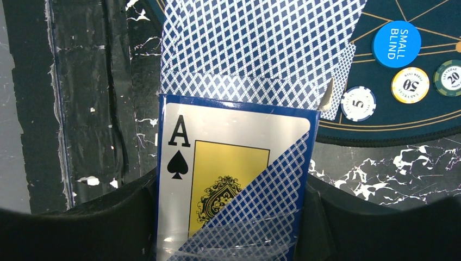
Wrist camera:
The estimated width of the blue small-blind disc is fifty-one millimetres.
